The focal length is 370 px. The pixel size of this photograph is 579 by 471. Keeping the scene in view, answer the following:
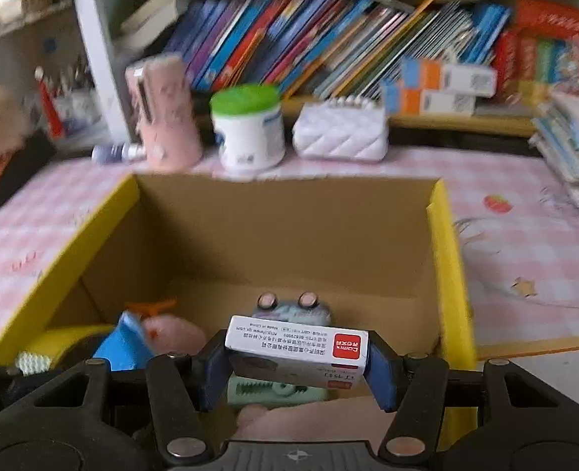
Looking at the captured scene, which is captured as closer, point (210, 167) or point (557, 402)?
point (557, 402)

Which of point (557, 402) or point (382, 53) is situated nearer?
point (557, 402)

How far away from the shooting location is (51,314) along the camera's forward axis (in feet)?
0.66

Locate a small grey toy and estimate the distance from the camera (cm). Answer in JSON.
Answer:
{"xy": [291, 310], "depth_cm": 26.2}

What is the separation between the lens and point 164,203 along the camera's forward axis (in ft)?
0.97

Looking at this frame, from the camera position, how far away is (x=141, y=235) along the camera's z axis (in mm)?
302

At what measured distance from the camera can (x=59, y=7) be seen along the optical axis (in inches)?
20.00

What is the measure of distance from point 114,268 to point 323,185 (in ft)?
0.56

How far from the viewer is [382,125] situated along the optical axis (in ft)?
1.53

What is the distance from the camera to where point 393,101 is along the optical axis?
534mm

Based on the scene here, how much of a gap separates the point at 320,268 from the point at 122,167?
430mm

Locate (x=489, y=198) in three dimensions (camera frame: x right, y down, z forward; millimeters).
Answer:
(250, -48, 420)

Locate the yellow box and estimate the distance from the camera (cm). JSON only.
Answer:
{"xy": [451, 268], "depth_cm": 17.9}

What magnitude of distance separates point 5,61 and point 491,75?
1.05m

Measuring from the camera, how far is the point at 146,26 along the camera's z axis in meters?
0.52

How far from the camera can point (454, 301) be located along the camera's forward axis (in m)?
0.16

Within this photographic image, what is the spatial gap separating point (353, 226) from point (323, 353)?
16.5cm

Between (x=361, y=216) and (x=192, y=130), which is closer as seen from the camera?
(x=361, y=216)

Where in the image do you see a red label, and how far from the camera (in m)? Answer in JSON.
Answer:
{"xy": [348, 346], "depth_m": 0.122}

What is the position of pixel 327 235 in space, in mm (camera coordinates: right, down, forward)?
(29, 0, 284)
